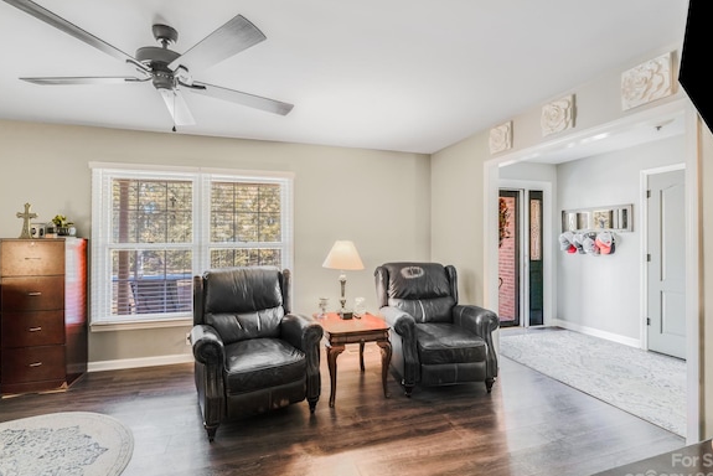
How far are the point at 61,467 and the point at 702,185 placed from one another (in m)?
4.00

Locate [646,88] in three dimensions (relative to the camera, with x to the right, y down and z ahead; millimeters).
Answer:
(1832, -947, 2351)

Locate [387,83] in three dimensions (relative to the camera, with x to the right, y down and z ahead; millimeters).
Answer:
(226, -1147, 2677)

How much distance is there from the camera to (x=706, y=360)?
2.15m

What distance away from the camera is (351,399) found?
294cm

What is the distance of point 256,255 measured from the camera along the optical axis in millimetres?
4065

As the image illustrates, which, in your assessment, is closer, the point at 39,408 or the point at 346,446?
the point at 346,446

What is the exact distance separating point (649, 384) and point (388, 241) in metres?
2.82

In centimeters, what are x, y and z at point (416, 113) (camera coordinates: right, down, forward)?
(54, -113, 329)

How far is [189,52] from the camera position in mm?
1692

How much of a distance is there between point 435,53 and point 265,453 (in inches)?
105

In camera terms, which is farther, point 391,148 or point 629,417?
point 391,148

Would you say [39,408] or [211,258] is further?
[211,258]

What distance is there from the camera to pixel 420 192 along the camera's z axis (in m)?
4.74

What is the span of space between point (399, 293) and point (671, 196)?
10.9 ft

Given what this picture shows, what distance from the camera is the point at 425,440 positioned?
2365mm

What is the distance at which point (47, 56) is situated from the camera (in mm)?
2161

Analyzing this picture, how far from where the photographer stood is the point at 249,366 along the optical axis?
7.92 feet

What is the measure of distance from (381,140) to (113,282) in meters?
3.22

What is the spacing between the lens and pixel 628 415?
9.00ft

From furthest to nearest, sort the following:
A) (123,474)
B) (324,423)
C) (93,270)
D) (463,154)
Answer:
1. (463,154)
2. (93,270)
3. (324,423)
4. (123,474)

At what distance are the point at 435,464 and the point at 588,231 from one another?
426cm

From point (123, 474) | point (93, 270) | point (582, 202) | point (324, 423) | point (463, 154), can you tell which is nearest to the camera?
point (123, 474)
